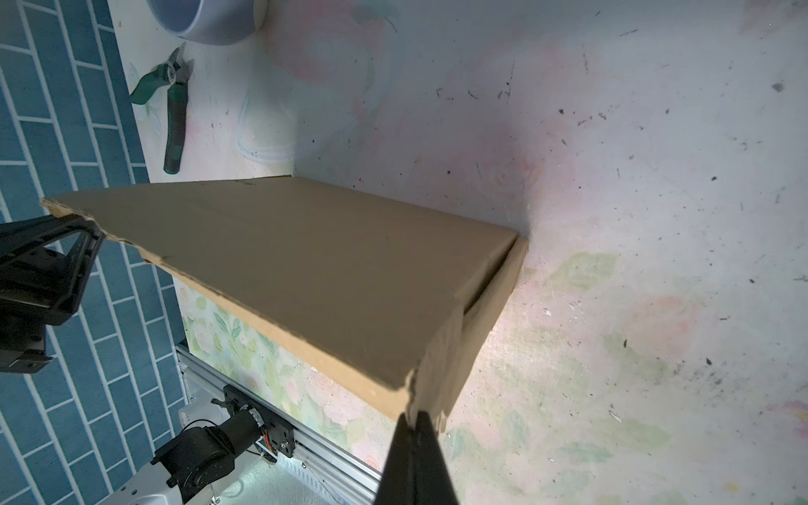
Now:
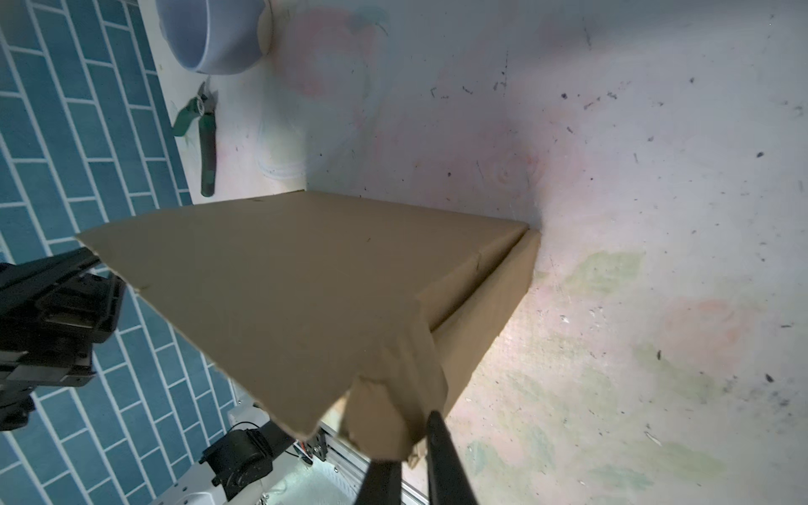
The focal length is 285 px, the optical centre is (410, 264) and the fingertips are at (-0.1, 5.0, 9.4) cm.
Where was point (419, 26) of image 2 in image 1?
[430, 27]
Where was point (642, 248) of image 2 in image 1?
[618, 250]
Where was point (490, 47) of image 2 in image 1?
[497, 57]
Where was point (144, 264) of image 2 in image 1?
[154, 234]
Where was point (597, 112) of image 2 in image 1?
[589, 129]
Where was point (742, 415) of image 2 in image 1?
[686, 392]
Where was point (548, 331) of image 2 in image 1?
[531, 323]
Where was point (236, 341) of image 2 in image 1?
[298, 315]
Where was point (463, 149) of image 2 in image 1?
[463, 150]
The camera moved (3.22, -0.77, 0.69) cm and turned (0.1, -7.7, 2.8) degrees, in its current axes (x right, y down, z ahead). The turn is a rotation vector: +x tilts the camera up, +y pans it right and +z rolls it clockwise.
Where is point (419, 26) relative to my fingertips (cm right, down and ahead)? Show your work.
Same point in image 1: (430, 27)
Lens distortion: small
With the camera's turn undone = (430, 27) rotated by (-0.1, 7.7, -2.8) degrees = (457, 22)
Shift in x = 457 − 419 = 38 px
Pixels from centre = 457 − 410 = 47 px
Depth = (focal length × move right − pixels from centre × move ahead) / shift = (285 × 3.22 − 47 × 0.69) / 38 = (917.7 − 32.43) / 38 = 885.27 / 38 = 23.3 cm
Right of the camera ≈ 0.7 cm
Down from the camera ≈ -18.3 cm
From the fingertips = (right, down, depth) − fingertips = (0.7, -18.3, 23.3) − (-0.1, 5.0, 9.4) = (0.8, -23.3, 13.9) cm
Between the fingers? no
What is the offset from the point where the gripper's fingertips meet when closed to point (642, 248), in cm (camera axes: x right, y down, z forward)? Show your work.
Same point in image 1: (618, 250)
Lens distortion: small
With the camera's turn undone = (618, 250) rotated by (-0.1, 7.7, -2.8) degrees = (682, 236)
Shift in x = 682 − 642 = 40 px
Pixels from centre = 682 − 410 = 272 px
Depth = (focal length × move right − pixels from centre × move ahead) / shift = (285 × 3.22 − 272 × 0.69) / 40 = (917.7 − 187.68) / 40 = 730.02 / 40 = 18.3 cm
Right of the camera = (x − centre x) × depth / focal length = (642 − 410) × 18.3 / 285 = 14.9 cm
Down from the camera = (y − centre y) × depth / focal length = (248 − 264) × 18.3 / 285 = -1.0 cm
From the fingertips = (right, down, depth) − fingertips = (14.9, -1.0, 18.3) − (-0.1, 5.0, 9.4) = (15.0, -6.0, 8.9) cm
Between the fingers? no
